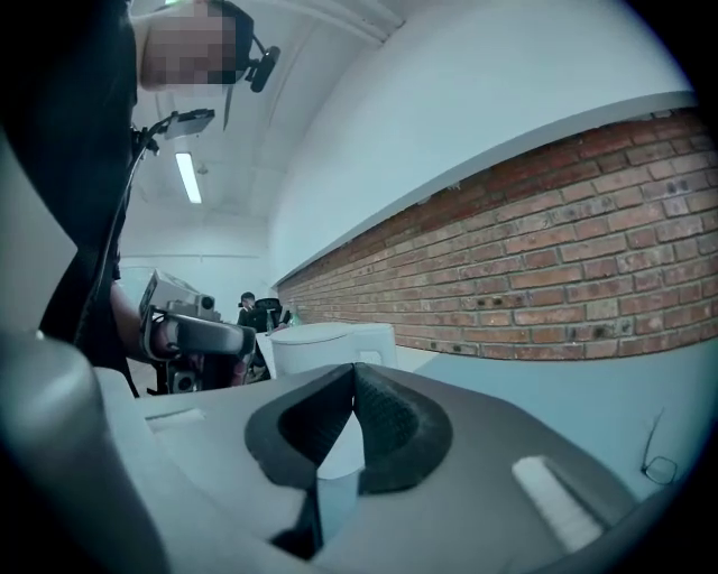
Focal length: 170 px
Input: Tell me whether the surface at column 461, row 358 is closer to the camera than the surface at column 239, row 183. Write 1 for yes and 0 for no.
Output: 1
Input: Quick one: depth of the surface at column 396, row 223?
Output: 82.2 centimeters
Input: Looking at this photo, what's the depth of the surface at column 227, row 215?
Output: 274.4 centimeters
Input: If you stretched a string from the surface at column 461, row 358 straight to the surface at column 396, row 223, how long would it be?
Output: 67.2 centimeters
Input: How far off is the surface at column 355, row 168 from whoever took this picture?
Output: 86.3 centimeters
Input: What's the z-distance of the surface at column 239, row 216 from the camera?
Output: 288.5 centimeters
Input: How far back from the lens is the surface at column 405, row 279?
Output: 78.3 centimeters
